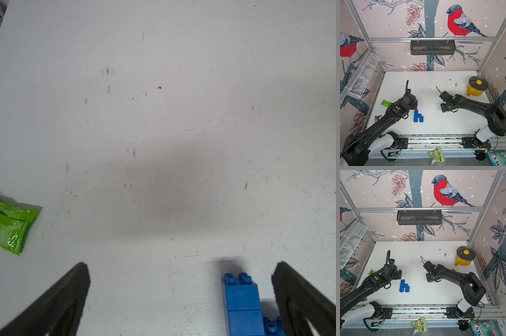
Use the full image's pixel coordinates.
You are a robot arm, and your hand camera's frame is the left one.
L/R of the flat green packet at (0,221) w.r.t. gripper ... left
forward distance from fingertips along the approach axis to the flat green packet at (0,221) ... 5 in
